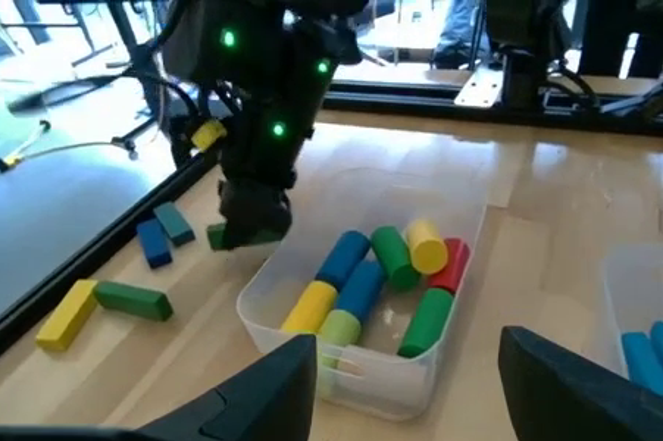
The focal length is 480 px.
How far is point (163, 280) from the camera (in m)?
0.479
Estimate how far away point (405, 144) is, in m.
0.631
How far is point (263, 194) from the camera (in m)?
0.367
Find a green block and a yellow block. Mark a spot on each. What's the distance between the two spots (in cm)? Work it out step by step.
Green block: at (141, 302), depth ≈ 42.7 cm
Yellow block: at (66, 321), depth ≈ 42.8 cm
Offset across the image ≈ 7.1 cm
Depth offset = 42.8 − 42.7 = 0.1 cm
Total distance = √(offset across the image² + depth offset²) = √(7.1² + 0.1²) = 7.1 cm
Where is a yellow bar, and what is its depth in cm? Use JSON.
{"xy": [425, 241], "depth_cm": 38.4}
